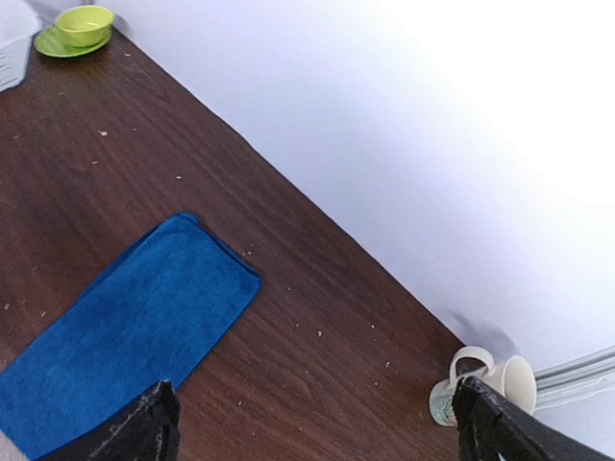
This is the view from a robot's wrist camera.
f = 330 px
Prompt: Suppose the right side of the image were blacked out. Would the white patterned mug at (511, 378) be hidden?
Response: yes

Prompt: To slide the white patterned mug at (511, 378) toward the centre of the photo, which side of it should I push, right or left?
Response: right

